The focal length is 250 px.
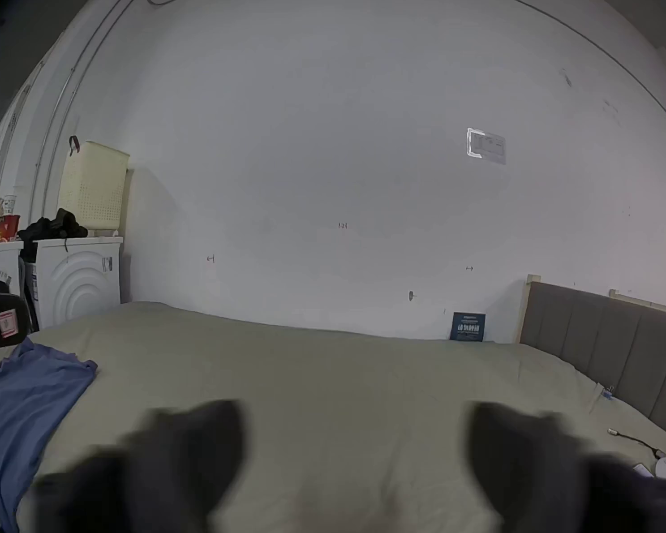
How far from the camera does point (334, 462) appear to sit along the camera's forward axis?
0.332 m

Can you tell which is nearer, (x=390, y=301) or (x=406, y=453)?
(x=406, y=453)

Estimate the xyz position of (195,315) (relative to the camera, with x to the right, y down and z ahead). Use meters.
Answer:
(-0.650, 0.214, 1.079)

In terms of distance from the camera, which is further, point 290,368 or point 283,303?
point 283,303

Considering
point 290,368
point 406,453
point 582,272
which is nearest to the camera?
point 406,453

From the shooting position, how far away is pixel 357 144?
1.090 metres

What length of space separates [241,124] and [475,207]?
1224mm

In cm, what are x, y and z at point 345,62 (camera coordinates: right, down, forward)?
(3.2, -107.9, 107.3)

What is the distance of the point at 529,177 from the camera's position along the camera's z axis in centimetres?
100.2

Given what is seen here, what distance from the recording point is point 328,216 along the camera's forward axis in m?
1.117

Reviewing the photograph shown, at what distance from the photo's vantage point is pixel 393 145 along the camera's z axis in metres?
1.074

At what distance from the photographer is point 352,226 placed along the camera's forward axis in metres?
1.109

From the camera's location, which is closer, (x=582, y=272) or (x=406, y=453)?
(x=406, y=453)

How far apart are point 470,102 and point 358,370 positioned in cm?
135.6

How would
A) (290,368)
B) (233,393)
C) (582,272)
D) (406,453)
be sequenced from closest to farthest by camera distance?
(406,453), (233,393), (290,368), (582,272)

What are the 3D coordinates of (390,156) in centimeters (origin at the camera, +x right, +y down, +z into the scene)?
(25.3, -50.6, 107.8)

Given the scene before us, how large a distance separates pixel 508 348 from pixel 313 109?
4.644ft

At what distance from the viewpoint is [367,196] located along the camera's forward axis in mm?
1097

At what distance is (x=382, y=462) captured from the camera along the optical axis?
0.334 m

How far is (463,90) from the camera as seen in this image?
1.014 meters

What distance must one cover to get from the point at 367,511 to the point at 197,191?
139.9cm

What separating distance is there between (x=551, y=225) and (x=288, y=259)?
135.3 centimetres

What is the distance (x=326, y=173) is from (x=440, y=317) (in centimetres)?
84.4
